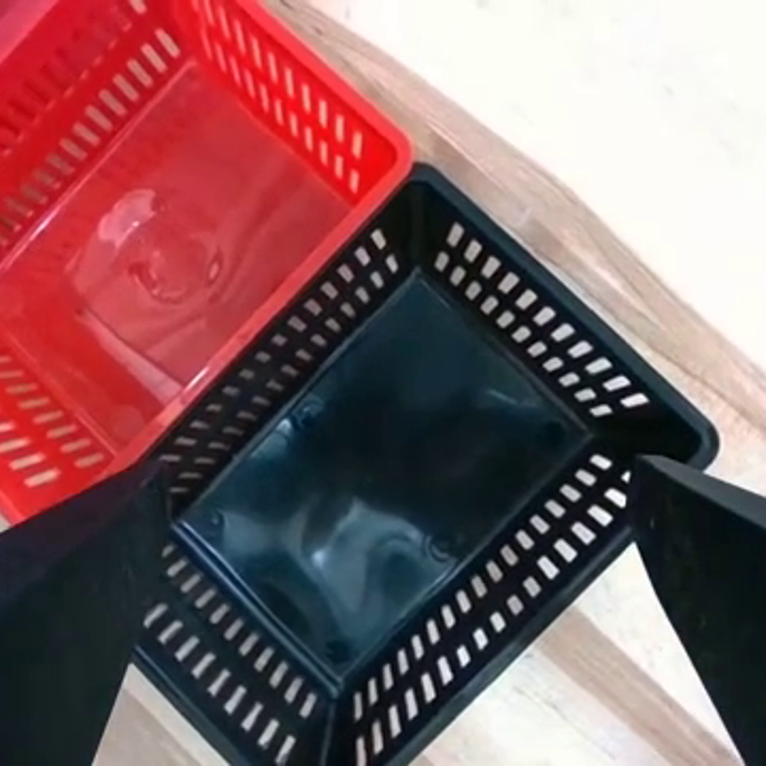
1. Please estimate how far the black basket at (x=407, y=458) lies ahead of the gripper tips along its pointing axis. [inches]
4.6in along the approach axis.
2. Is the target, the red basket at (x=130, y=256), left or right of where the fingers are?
Should be left.
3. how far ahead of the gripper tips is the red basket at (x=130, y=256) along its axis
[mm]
It's 152mm.
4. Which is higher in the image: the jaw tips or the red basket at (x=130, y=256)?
The red basket at (x=130, y=256) is higher in the image.
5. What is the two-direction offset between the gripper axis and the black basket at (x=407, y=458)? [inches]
It's 0.4in right and 2.0in down.
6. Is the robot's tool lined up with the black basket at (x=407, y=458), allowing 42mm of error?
no
